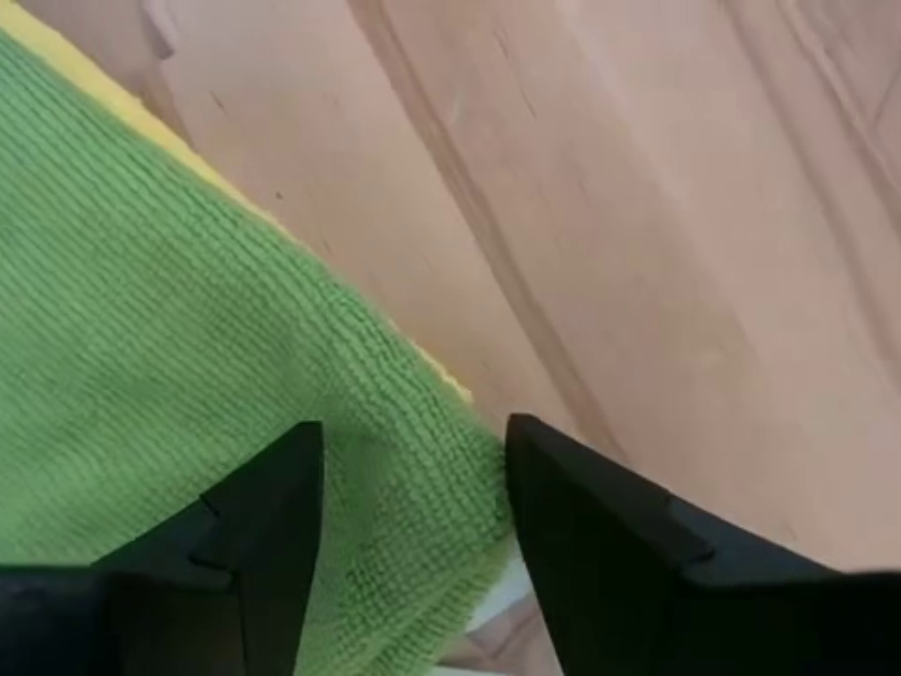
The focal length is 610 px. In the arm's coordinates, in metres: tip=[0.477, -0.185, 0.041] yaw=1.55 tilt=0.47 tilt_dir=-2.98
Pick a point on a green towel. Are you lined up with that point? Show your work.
Green towel: pixel (53, 335)
Spot straight below the gripper: (421, 449)
Offset right in the picture ≈ -0.079 m
Offset up in the picture ≈ 0.023 m
Picture right, in the arm's axes = (cos(yaw), sin(yaw)) = (cos(1.55), sin(1.55)) = (0.021, 1.000)
Picture up, in the arm's axes = (-sin(yaw), cos(yaw)) = (-1.000, 0.021)
Move = offset right · picture right + offset up · picture up = -0.079 · (0.021, 1.000) + 0.023 · (-1.000, 0.021) = (-0.025, -0.079) m
Goal = tip + move = (0.477, -0.185) + (-0.025, -0.079) = (0.452, -0.264) m
Length of the move = √((-0.025)² + (-0.079)²) = 0.083 m
Lined up (within 0.02 m)? 0.083 ≥ 0.02, so no
